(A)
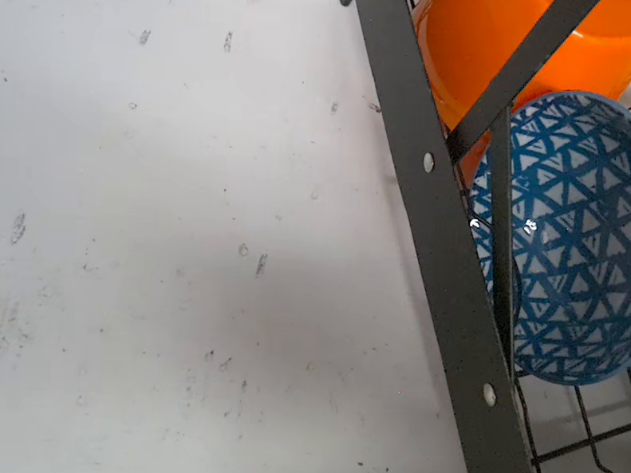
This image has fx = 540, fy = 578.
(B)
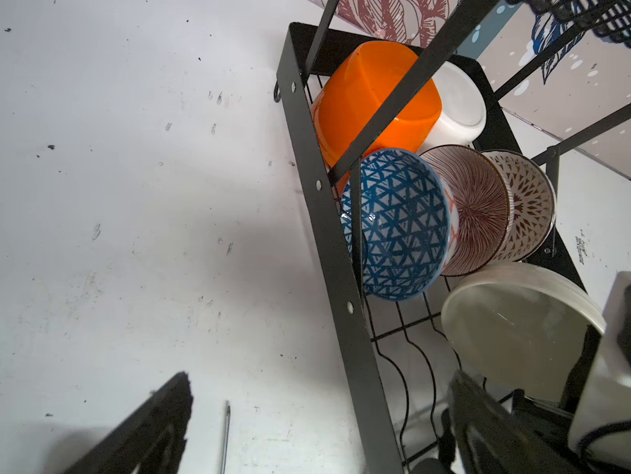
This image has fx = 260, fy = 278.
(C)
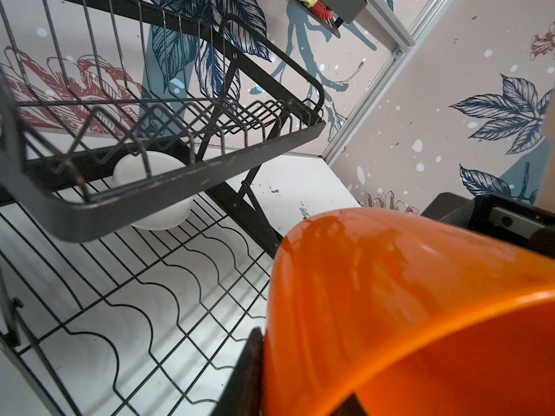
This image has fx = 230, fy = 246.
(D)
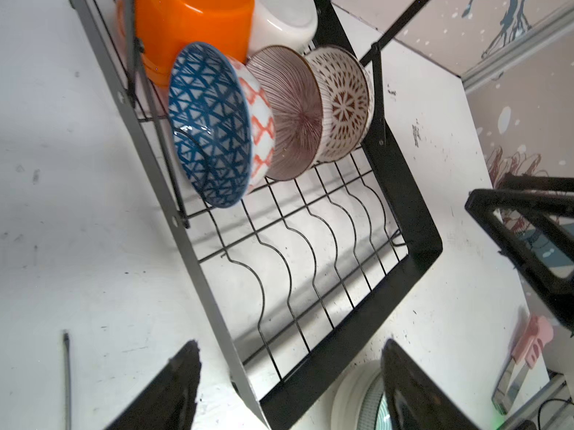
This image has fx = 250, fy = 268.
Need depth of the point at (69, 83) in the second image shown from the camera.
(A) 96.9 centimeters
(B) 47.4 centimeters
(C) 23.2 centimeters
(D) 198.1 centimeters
(C)
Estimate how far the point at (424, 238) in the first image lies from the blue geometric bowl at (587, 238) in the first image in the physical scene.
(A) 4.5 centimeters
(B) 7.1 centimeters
(B)
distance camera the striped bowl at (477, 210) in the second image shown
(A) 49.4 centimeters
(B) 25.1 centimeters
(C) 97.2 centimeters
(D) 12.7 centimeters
(B)
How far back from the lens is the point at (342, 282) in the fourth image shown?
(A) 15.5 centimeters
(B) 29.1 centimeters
(B)
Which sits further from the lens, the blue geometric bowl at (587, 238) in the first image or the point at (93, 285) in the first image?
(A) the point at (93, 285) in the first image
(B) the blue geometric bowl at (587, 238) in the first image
(A)
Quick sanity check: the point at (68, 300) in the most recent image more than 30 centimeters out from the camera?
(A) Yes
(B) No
(B)
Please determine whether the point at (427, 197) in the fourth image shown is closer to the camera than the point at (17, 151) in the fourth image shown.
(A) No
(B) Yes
(A)
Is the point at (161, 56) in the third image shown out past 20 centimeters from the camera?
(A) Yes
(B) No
(A)
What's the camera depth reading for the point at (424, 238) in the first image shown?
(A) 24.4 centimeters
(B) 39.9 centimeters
(A)
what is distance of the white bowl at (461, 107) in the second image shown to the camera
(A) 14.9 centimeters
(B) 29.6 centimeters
(B)
